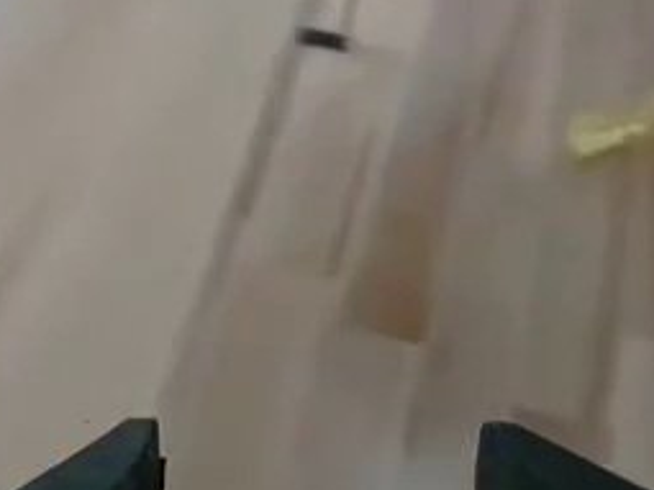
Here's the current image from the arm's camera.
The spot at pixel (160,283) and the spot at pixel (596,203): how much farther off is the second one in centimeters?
Approximately 21.3 centimetres

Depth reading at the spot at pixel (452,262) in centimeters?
Approximately 39.6 centimetres

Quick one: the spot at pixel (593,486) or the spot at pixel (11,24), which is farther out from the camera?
The spot at pixel (11,24)

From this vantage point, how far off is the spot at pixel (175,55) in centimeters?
Approximately 25.2 centimetres

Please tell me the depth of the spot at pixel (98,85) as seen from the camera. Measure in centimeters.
Approximately 24.2 centimetres

